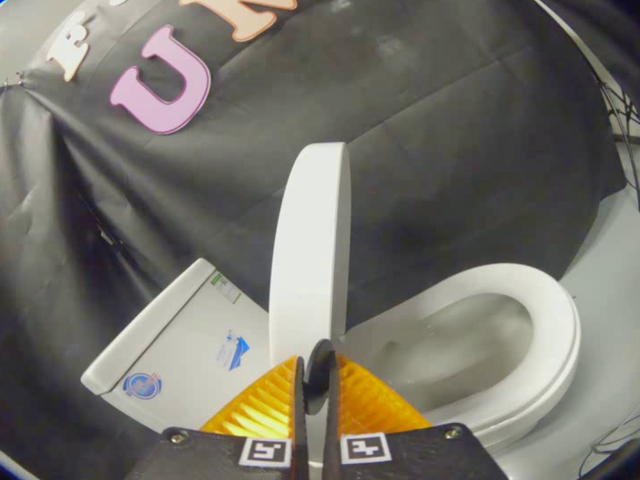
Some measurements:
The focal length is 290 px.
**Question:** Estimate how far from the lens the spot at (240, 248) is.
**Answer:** Roughly 0.812 meters.

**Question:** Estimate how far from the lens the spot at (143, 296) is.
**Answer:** Roughly 0.653 meters.

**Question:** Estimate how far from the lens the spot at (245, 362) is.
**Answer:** Roughly 0.431 meters.

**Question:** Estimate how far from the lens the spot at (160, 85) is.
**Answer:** Roughly 0.620 meters.

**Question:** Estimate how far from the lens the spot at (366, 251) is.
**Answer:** Roughly 0.744 meters.

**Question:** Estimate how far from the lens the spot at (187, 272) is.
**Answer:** Roughly 0.481 meters.

